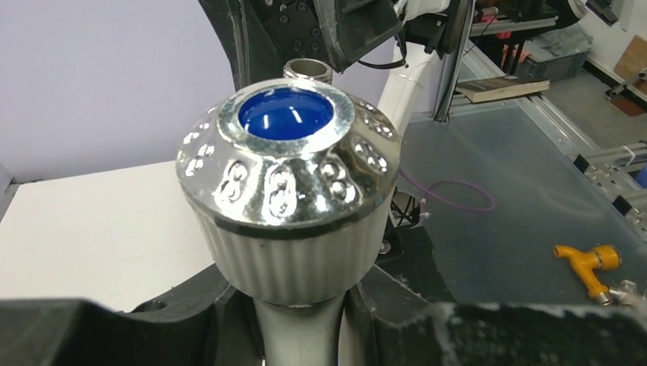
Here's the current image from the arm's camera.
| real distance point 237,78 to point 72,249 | 66.3 centimeters |
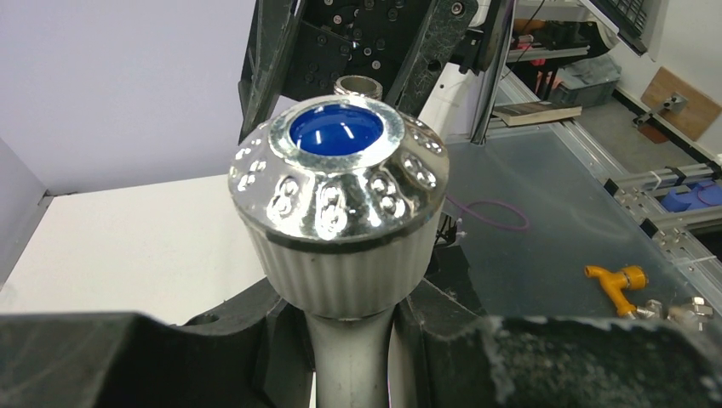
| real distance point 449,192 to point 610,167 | 39.1 centimeters |
